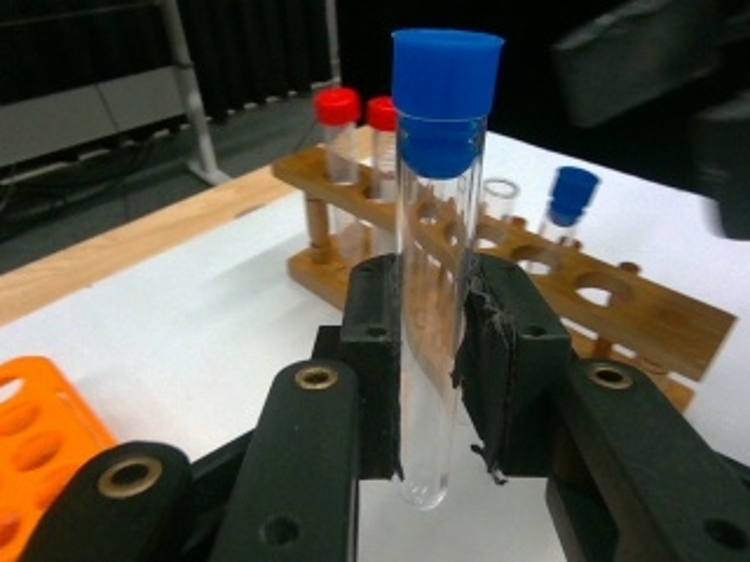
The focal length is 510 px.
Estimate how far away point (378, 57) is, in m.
1.29
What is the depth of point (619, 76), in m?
0.14
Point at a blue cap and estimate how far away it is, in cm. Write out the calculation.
Position in the image: (575, 183)
Edge pixels: (556, 220), (581, 170)
Size in pixels = √((581 − 556)² + (220 − 170)²) = 56 px
Real size ≈ 2.1 cm
Depth = focal length × real size / size in pixels = 510 × 2.1 / 56 = 19.1 cm
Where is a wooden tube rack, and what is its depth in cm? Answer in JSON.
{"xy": [652, 329], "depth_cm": 18.4}
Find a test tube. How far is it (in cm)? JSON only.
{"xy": [444, 57], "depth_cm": 5.9}
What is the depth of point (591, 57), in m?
0.14
